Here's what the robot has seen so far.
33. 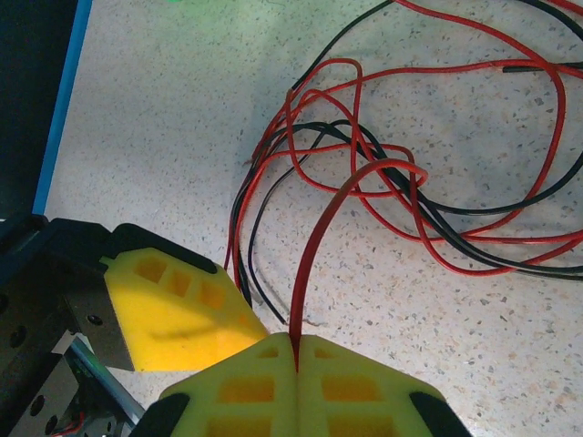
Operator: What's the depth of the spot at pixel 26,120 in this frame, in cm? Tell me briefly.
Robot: Maybe 58 cm.
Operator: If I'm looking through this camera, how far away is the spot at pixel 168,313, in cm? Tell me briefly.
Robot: That's 12 cm.
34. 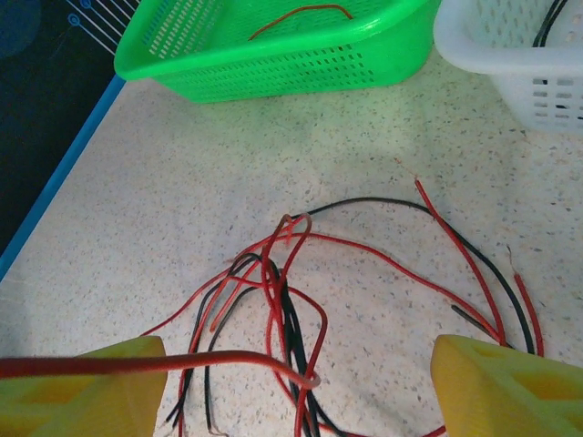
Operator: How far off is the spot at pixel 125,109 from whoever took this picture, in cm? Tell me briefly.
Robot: It's about 57 cm away.
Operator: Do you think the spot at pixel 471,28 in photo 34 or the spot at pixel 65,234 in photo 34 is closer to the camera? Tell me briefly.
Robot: The spot at pixel 471,28 in photo 34 is in front.
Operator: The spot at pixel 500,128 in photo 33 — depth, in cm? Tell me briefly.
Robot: Roughly 20 cm.
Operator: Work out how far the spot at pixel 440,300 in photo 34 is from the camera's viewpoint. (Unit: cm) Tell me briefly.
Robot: 23 cm, roughly.
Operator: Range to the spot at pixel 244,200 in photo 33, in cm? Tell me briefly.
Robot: The depth is 30 cm.
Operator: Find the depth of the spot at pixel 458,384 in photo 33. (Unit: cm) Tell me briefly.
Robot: I'd say 20 cm.
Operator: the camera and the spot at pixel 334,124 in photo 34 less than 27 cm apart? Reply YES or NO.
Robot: NO
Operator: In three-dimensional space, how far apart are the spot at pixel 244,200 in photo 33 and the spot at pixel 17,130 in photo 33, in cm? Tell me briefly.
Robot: approx 51 cm
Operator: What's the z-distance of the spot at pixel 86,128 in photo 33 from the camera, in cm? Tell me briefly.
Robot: I'd estimate 50 cm.
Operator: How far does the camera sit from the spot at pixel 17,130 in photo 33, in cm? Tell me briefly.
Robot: Close to 58 cm.
